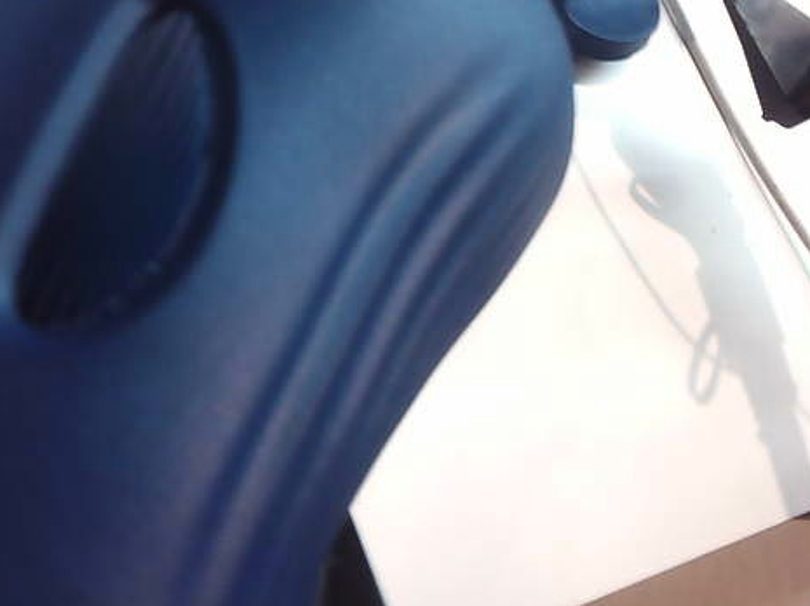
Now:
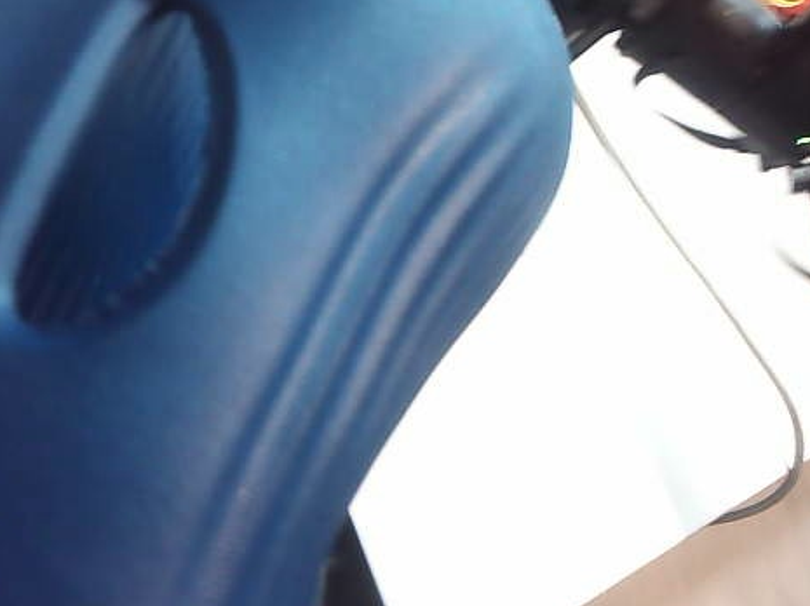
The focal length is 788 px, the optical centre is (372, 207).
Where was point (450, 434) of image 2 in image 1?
[533, 401]
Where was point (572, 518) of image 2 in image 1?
[655, 495]
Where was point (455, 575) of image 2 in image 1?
[528, 536]
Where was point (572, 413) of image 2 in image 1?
[664, 393]
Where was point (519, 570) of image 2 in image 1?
[595, 539]
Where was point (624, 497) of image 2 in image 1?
[714, 481]
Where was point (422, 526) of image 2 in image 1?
[498, 486]
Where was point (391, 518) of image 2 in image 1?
[468, 474]
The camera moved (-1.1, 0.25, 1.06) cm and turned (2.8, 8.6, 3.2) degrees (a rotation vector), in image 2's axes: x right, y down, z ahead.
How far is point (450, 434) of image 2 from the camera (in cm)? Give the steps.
In image 1: (533, 401)
Lens distortion: small
Without the rotation = (533, 401) rotated by (-2.8, -8.6, -3.2) degrees = (425, 432)
Parallax in x = 425 - 450 = -25 px
Pixels from centre = 425 - 372 = 53 px
Depth = (focal length * move right - pixels from centre * move ahead) / parallax = (788 * (-1.1) - 53 * 1.06) / (-25) = (-866.8 - 56.18) / (-25) = -922.98 / (-25) = 36.9 cm
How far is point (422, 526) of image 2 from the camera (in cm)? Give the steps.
In image 1: (498, 486)
Lens distortion: small
Without the rotation = (498, 486) rotated by (-2.8, -8.6, -3.2) degrees = (396, 522)
Parallax in x = 396 - 422 = -26 px
Pixels from centre = 396 - 372 = 24 px
Depth = (focal length * move right - pixels from centre * move ahead) / parallax = (788 * (-1.1) - 24 * 1.06) / (-26) = (-866.8 - 25.44) / (-26) = -892.24 / (-26) = 34.3 cm
